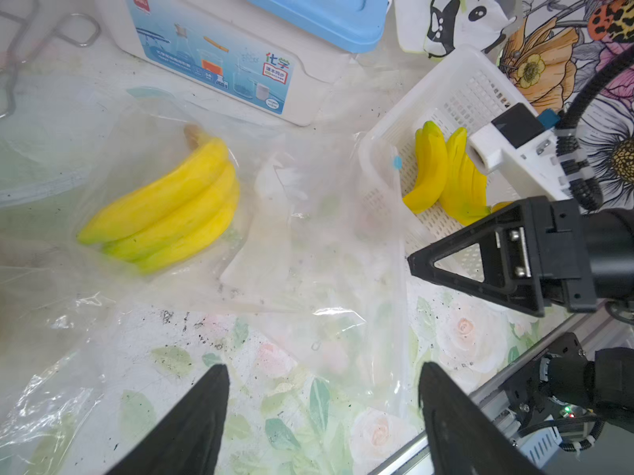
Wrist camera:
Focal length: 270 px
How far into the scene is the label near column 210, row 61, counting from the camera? About 329 mm.
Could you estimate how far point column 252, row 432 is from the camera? About 295 mm from the camera.
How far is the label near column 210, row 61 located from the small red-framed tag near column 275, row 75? About 83 mm.
